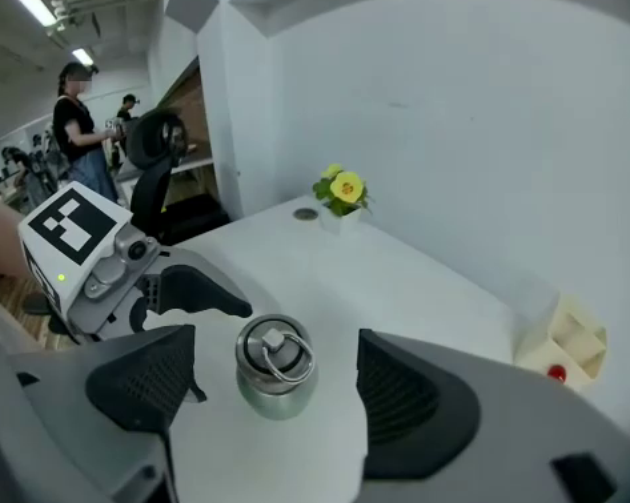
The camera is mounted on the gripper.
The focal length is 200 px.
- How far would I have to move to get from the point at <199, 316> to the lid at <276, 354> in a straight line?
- roughly 22.3 cm
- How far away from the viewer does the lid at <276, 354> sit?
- roughly 12.8 cm
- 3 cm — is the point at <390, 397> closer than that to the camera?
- no
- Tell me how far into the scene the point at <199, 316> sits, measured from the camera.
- roughly 28.2 cm
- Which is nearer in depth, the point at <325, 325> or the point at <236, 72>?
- the point at <325, 325>
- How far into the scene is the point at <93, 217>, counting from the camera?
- roughly 9.4 cm
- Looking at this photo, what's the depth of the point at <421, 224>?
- roughly 52.8 cm
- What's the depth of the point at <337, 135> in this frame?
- roughly 58.6 cm
